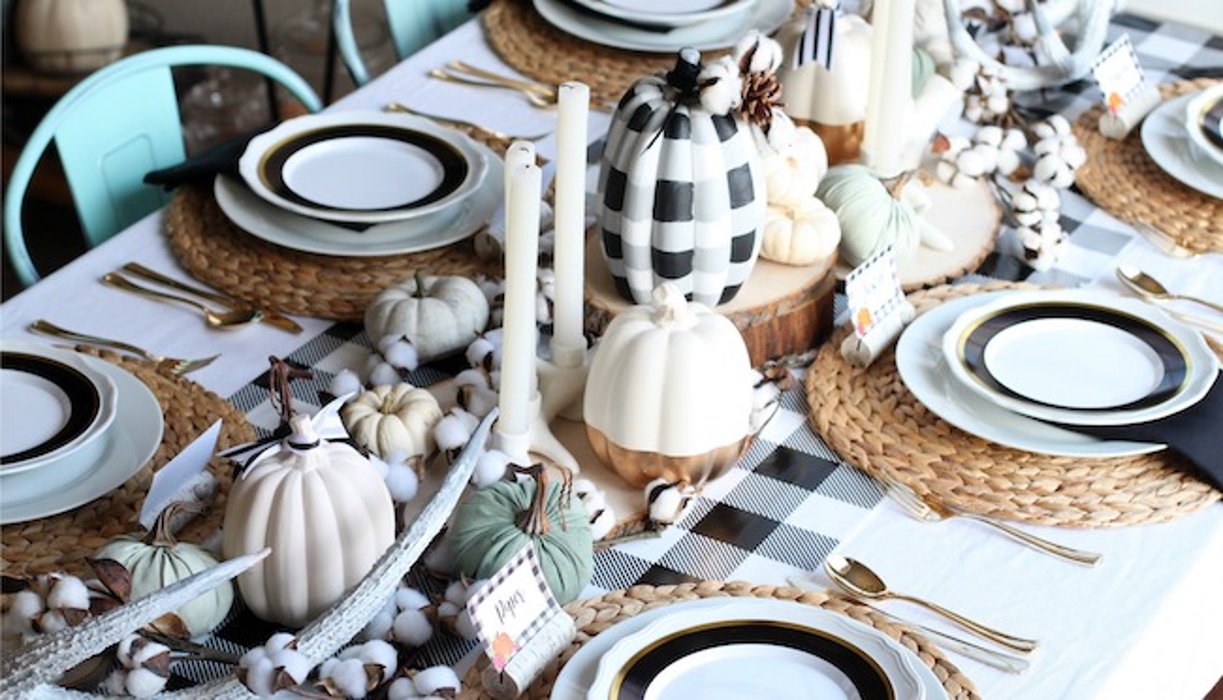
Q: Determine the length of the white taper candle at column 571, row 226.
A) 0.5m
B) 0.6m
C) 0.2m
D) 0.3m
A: C
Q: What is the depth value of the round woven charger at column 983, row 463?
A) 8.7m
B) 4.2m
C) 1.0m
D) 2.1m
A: D
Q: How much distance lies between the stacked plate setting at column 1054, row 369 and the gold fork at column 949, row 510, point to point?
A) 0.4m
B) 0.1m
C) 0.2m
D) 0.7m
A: C
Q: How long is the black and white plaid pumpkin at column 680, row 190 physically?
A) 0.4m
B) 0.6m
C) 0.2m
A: C
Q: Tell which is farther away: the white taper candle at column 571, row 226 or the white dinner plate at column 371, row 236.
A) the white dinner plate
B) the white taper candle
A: A
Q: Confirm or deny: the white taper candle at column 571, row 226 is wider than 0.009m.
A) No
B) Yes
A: B
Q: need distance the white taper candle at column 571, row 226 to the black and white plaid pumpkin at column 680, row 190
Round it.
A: 0.1m
